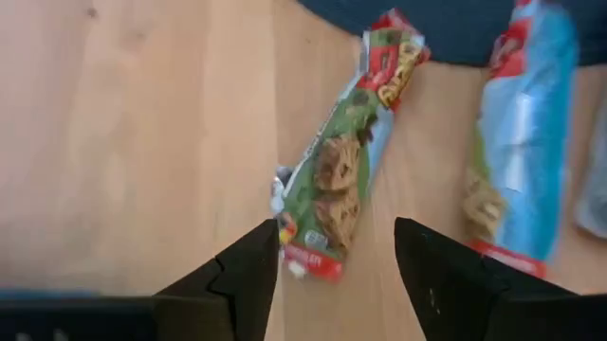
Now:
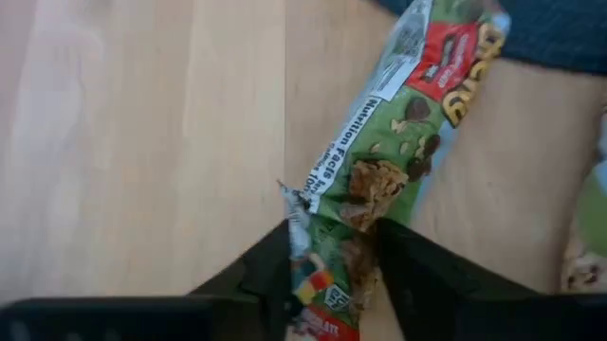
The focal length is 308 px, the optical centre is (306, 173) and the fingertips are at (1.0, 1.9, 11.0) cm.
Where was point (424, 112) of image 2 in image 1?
[364, 99]
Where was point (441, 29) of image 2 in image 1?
[378, 50]
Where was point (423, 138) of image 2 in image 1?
[366, 117]
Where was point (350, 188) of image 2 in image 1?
[319, 157]
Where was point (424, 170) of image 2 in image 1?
[367, 136]
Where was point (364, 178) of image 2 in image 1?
[330, 148]
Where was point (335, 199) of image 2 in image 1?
[310, 167]
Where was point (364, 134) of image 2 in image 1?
[331, 121]
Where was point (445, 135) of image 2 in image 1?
[381, 114]
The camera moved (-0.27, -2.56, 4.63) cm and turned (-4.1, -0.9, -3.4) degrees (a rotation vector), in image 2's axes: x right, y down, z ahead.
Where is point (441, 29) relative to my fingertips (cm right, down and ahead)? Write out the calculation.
In image 1: (378, 50)
Lens distortion: small
Without the rotation = (378, 50) rotated by (4.1, 0.9, 3.4) degrees = (394, 28)
Shift in x = 394 - 441 = -47 px
Pixels from centre = 394 - 306 = 88 px
Depth = (focal length · move right - pixels from centre · move ahead) / shift = (308 · (-0.27) - 88 · 4.63) / (-47) = (-83.16 - 407.44) / (-47) = -490.6 / (-47) = 10.4 cm
Right of the camera = (x - centre x) · depth / focal length = (441 - 306) · 10.4 / 308 = 4.6 cm
Down from the camera = (y - centre y) · depth / focal length = (29 - 173) · 10.4 / 308 = -4.9 cm
From the fingertips = (right, down, depth) - fingertips = (4.6, -4.9, 10.4) - (1.0, 1.9, 11.0) = (3.6, -6.8, -0.6) cm
Would the fingertips close on that exact spot? no
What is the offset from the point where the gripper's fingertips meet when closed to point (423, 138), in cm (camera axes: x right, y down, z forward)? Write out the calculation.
In image 1: (366, 117)
Lens distortion: small
Without the rotation = (366, 117) rotated by (4.1, 0.9, 3.4) degrees = (376, 98)
Shift in x = 376 - 423 = -47 px
Pixels from centre = 376 - 306 = 70 px
Depth = (focal length · move right - pixels from centre · move ahead) / shift = (308 · (-0.27) - 70 · 4.63) / (-47) = (-83.16 - 324.1) / (-47) = -407.26 / (-47) = 8.7 cm
Right of the camera = (x - centre x) · depth / focal length = (423 - 306) · 8.7 / 308 = 3.3 cm
Down from the camera = (y - centre y) · depth / focal length = (138 - 173) · 8.7 / 308 = -1.0 cm
From the fingertips = (right, down, depth) - fingertips = (3.3, -1.0, 8.7) - (1.0, 1.9, 11.0) = (2.3, -2.9, -2.3) cm
Would the fingertips close on that exact spot? no
